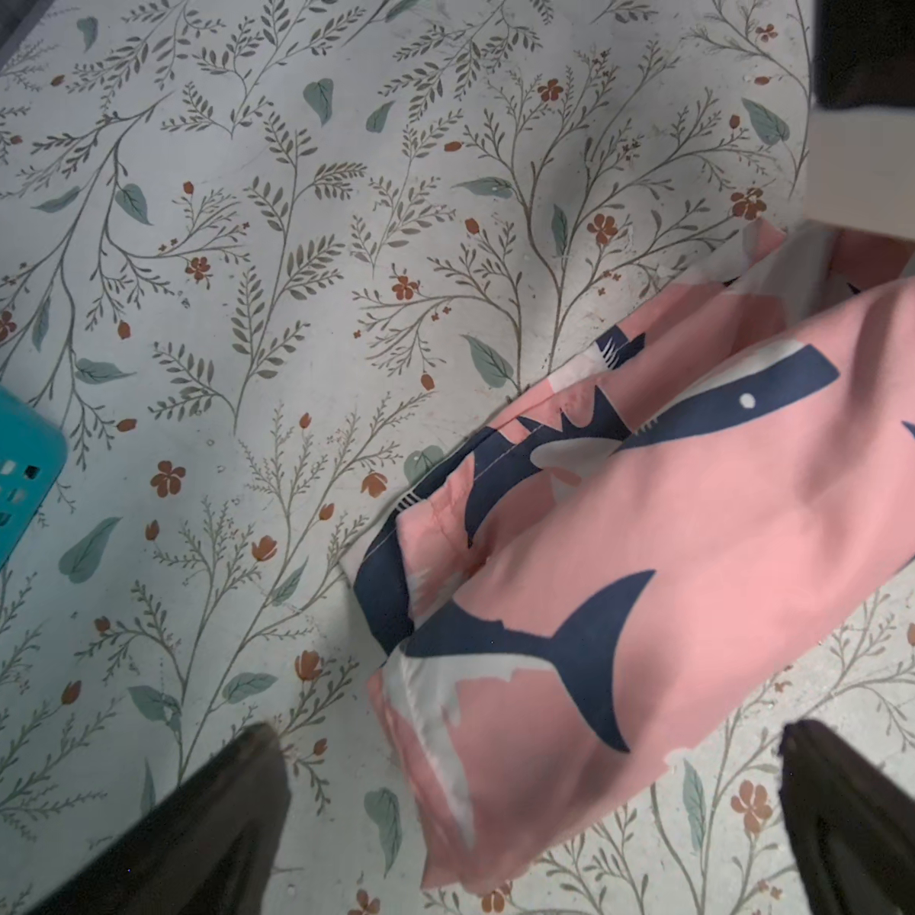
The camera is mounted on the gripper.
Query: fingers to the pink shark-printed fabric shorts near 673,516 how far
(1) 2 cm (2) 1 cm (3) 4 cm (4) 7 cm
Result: (4)
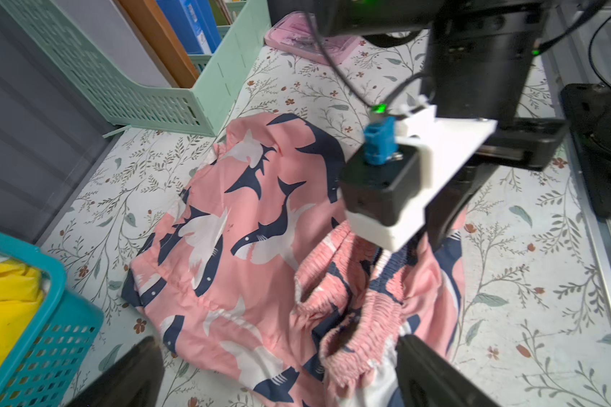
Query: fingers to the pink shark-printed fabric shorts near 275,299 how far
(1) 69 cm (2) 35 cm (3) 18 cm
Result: (3)
